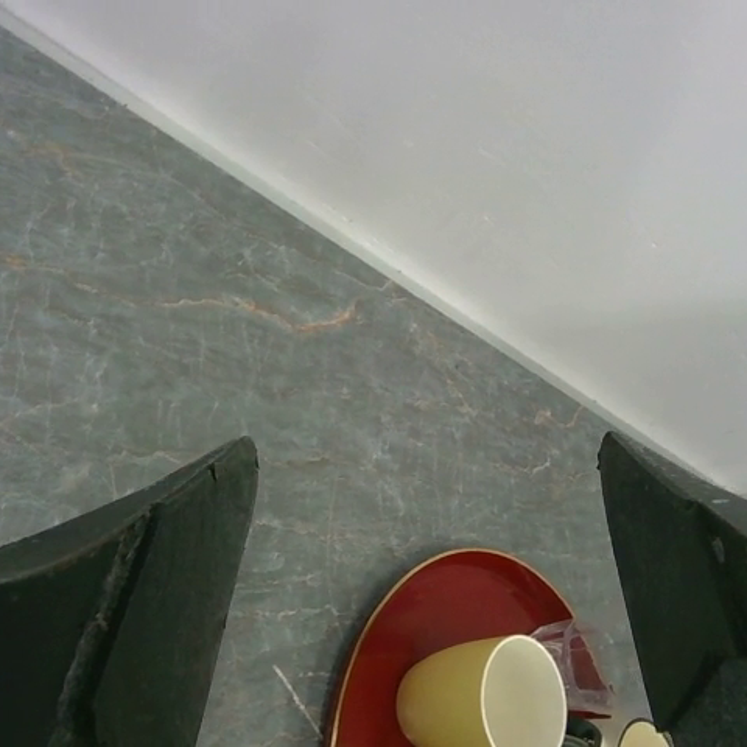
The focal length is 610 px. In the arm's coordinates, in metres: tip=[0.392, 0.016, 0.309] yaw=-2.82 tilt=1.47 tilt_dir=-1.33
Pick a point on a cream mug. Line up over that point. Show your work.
Cream mug: pixel (494, 691)
Spot straight below the gripper: (99, 624)
Gap right in the image ~ 0.227 m
Gap up in the image ~ -0.027 m
Image right, in the arm's axes = (cos(yaw), sin(yaw)) = (cos(-2.82), sin(-2.82)) = (-0.949, -0.316)
Image up, in the arm's axes = (-sin(yaw), cos(yaw)) = (0.316, -0.949)
Move = gap right * image right + gap up * image up = 0.227 * (-0.949, -0.316) + (-0.027) * (0.316, -0.949) = (-0.224, -0.046) m
Target = tip + move = (0.392, 0.016) + (-0.224, -0.046) = (0.168, -0.030) m
Distance to move = sqrt((-0.224)**2 + (-0.046)**2) = 0.229 m
Lined up already (within 0.02 m)? 0.229 >= 0.02, so no
